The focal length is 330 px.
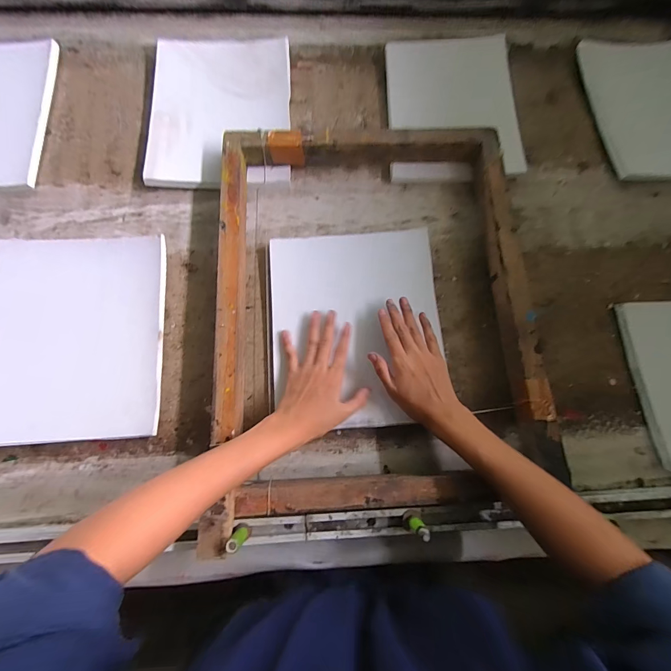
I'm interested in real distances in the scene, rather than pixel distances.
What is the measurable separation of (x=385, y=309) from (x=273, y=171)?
0.933 feet

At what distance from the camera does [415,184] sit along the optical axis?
0.514 meters

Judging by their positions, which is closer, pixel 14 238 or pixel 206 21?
pixel 14 238

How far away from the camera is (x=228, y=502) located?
341 mm

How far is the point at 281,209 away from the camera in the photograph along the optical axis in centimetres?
49.7

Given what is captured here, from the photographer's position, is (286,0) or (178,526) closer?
(178,526)

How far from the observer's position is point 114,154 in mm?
511

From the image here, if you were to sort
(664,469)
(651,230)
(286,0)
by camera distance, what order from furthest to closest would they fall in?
(286,0) > (651,230) > (664,469)

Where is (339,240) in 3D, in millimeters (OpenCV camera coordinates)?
(6, -140, 480)

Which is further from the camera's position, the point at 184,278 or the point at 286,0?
the point at 286,0

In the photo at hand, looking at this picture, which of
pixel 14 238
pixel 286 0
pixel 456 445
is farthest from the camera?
pixel 286 0

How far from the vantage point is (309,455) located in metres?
0.413

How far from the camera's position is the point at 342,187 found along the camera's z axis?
51.1 cm

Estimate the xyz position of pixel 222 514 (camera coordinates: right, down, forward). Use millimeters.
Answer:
(-117, 185, 337)

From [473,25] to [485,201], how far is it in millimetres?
403

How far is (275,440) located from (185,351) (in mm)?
194

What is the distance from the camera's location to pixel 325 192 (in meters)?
0.508

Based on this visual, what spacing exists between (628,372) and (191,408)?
0.588 m

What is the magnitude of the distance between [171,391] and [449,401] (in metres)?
0.351

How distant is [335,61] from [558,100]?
0.393 metres

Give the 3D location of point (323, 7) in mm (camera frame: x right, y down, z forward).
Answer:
(-21, -589, 585)

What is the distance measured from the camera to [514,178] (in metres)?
0.521

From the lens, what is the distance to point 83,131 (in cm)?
51.8
